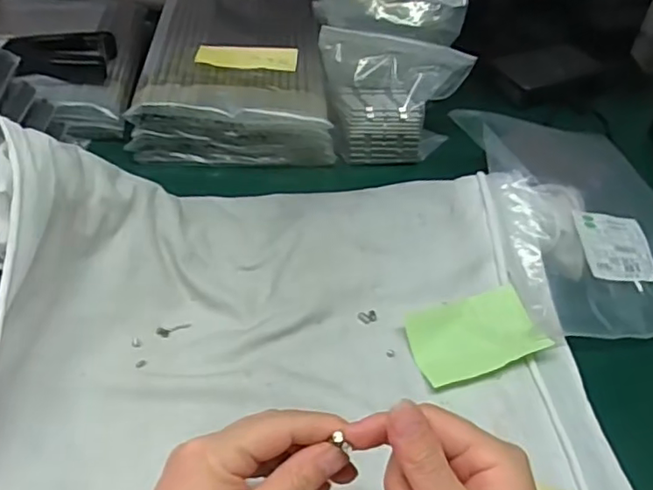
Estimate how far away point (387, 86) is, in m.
0.552
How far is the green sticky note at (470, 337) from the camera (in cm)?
43.9
